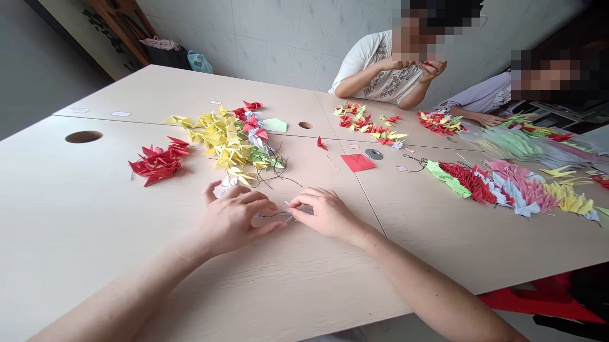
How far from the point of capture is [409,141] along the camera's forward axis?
64.8 cm

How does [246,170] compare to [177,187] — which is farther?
[246,170]

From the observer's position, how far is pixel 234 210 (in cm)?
19.8

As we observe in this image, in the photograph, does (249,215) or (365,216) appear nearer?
(249,215)

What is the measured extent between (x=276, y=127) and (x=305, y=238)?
40.9 cm

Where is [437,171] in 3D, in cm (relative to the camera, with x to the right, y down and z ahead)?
(45.2, -0.1, 48.9)

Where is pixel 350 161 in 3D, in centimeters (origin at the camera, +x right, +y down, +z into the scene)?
(14.9, -3.9, 43.7)

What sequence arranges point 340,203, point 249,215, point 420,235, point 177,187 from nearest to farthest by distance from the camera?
point 249,215 < point 340,203 < point 177,187 < point 420,235

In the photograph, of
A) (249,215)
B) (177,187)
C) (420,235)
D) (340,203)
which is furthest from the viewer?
(420,235)

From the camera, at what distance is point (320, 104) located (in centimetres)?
70.0

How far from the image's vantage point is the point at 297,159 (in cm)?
39.7

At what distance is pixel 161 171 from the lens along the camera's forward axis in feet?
0.919

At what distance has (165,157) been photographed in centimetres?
30.7

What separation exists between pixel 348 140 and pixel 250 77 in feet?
5.507

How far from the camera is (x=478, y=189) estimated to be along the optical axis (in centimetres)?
46.3

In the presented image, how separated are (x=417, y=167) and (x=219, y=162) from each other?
0.591 m

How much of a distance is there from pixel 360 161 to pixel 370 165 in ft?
0.107

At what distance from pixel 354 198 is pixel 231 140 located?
33.3cm

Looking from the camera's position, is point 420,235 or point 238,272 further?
point 420,235

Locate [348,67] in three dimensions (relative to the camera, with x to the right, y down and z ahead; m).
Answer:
(0.231, -0.656, 0.711)

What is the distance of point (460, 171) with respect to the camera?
0.510 m

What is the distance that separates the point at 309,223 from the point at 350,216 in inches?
2.45

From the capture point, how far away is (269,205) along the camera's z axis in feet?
0.790
